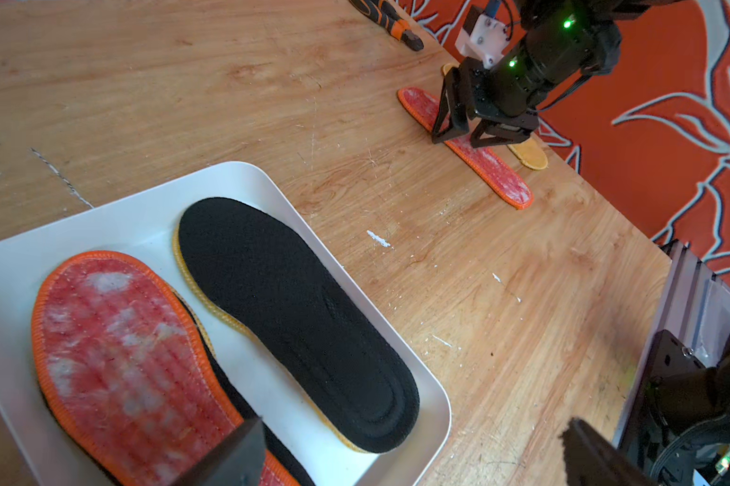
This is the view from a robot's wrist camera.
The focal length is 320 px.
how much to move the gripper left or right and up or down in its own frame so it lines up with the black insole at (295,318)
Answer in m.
left: 0.086, down: 0.061

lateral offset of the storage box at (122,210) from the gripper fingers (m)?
left: 0.202

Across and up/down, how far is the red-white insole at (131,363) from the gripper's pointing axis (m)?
left: 0.166, down: 0.052

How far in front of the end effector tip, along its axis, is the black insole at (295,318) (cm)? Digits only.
13.2

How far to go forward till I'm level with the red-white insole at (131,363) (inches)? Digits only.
3.1

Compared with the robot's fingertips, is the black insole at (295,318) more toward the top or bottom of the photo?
top

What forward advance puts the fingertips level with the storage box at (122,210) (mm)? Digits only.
150

